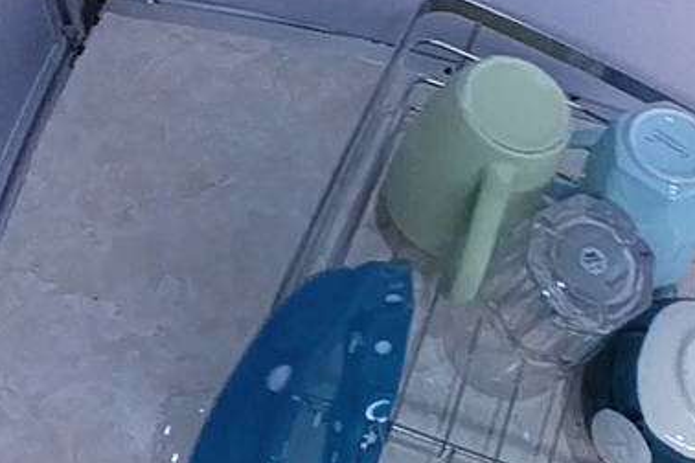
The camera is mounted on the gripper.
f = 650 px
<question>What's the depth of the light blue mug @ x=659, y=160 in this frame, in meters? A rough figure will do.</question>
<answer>Approximately 0.30 meters.</answer>
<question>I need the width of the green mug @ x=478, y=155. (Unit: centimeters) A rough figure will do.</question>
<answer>Something like 7 centimeters.</answer>
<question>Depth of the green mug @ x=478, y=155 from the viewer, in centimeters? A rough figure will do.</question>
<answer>Maybe 29 centimeters.</answer>
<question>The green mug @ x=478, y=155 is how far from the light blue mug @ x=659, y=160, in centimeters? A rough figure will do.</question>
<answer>9 centimeters</answer>
